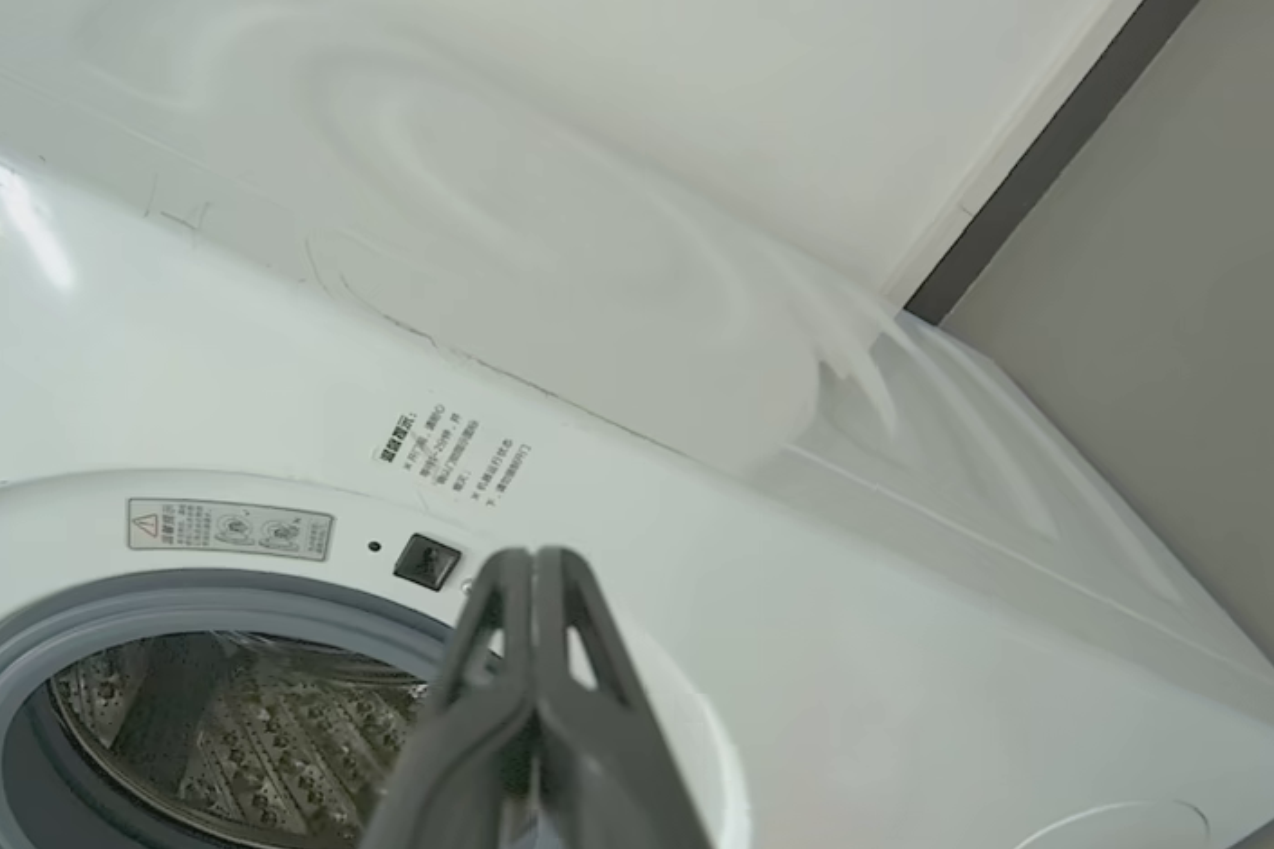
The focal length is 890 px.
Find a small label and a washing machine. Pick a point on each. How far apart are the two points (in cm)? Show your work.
Small label: pixel (172, 522), depth ≈ 36.3 cm
Washing machine: pixel (74, 315), depth ≈ 29.1 cm
Gap in the image plane ≈ 6.8 cm
Depth gap = 36.3 - 29.1 = 7.2 cm
Distance = √(gap in the image plane² + depth gap²) = √(6.8² + 7.2²) = 9.9 cm
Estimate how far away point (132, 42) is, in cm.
38.2
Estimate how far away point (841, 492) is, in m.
0.38
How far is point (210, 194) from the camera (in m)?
0.30
